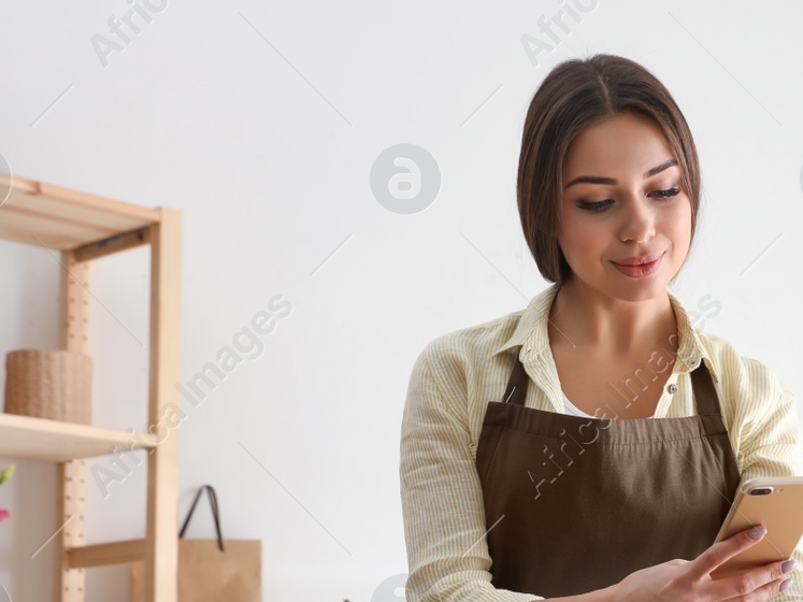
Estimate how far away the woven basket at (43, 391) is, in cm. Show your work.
Edges: (5, 386), (91, 386)
True size: about 15.2 cm
Apparent size = 91 - 5 = 86 px
Focal length: about 1490 px
Distance = focal length * true size / apparent size = 1490 * 15.2 / 86 = 263.3 cm
